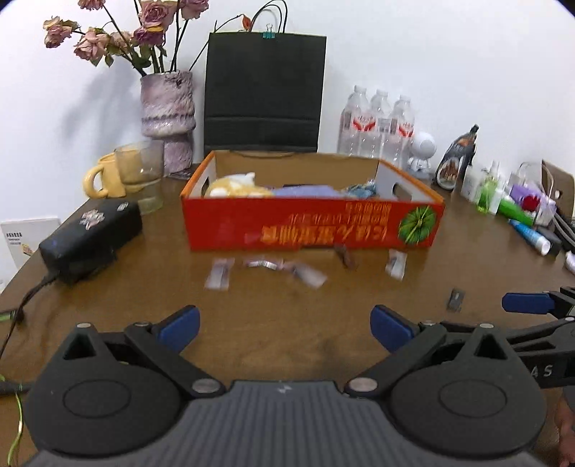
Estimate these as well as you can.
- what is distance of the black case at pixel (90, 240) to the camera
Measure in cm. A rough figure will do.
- 25cm
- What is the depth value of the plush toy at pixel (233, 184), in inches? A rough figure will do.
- 14in
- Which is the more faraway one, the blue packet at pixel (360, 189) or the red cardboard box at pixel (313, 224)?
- The blue packet
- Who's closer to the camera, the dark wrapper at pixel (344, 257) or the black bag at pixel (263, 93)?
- The dark wrapper
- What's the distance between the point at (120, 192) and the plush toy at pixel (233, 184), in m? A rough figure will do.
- 0.27m
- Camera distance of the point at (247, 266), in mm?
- 291mm
